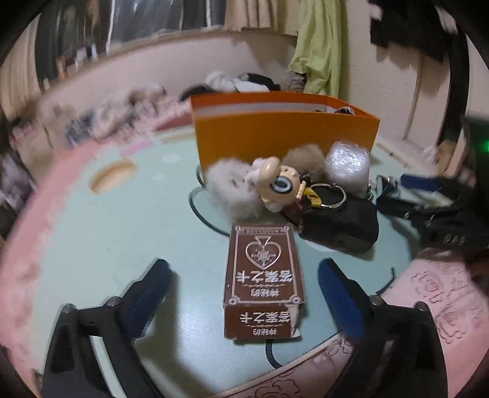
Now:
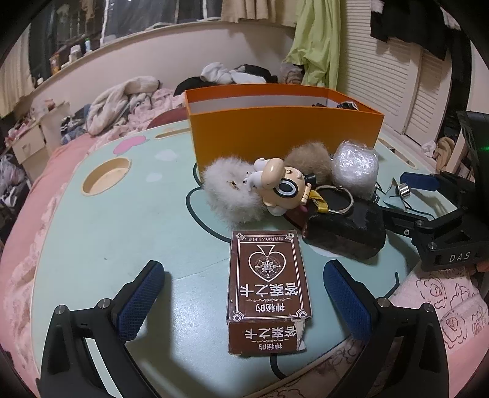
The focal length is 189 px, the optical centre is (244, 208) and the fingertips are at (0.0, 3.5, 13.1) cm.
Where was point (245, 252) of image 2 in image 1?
[243, 243]
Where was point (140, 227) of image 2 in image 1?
[145, 225]
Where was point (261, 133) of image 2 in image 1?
[261, 138]
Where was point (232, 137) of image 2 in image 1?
[234, 141]
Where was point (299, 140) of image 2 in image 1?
[297, 143]
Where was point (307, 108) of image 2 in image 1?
[305, 113]
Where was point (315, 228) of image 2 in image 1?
[310, 224]
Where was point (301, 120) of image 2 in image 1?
[298, 126]
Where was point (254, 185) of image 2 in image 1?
[252, 182]
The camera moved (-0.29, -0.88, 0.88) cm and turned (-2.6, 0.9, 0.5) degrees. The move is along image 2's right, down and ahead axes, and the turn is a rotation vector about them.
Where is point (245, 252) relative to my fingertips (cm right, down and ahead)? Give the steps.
Match in image 1: (243, 243)
Lens distortion: small
With the camera's turn undone = (243, 243) rotated by (2.6, -0.9, -0.5) degrees = (240, 234)
Shift in y = 234 - 252 = -18 px
Pixels from centre = 234 - 208 = 26 px
Depth = (focal length * move down - pixels from centre * move ahead) / shift = (189 * (-0.88) - 26 * 0.88) / (-18) = (-166.32 - 22.88) / (-18) = -189.2 / (-18) = 10.5 cm
Right of the camera = (x - centre x) * depth / focal length = (245 - 244) * 10.5 / 189 = 0.1 cm
Down from the camera = (y - centre y) * depth / focal length = (252 - 208) * 10.5 / 189 = 2.4 cm
From the fingertips = (right, down, depth) - fingertips = (0.1, 2.4, 10.5) - (0.0, 3.5, 13.1) = (0.1, -1.1, -2.6) cm
Between the fingers? maybe
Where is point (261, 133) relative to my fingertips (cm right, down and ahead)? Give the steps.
Match in image 1: (261, 138)
Lens distortion: small
With the camera's turn undone = (261, 138) rotated by (2.6, -0.9, -0.5) degrees = (258, 128)
Shift in y = 128 - 133 = -5 px, too small to triangulate
Depth by eye ~ 14.5 cm
Right of the camera ~ 1.4 cm
Down from the camera ~ -6.0 cm
From the fingertips = (right, down, depth) - fingertips = (1.4, -6.0, 14.5) - (0.0, 3.5, 13.1) = (1.4, -9.5, 1.4) cm
Between the fingers? no
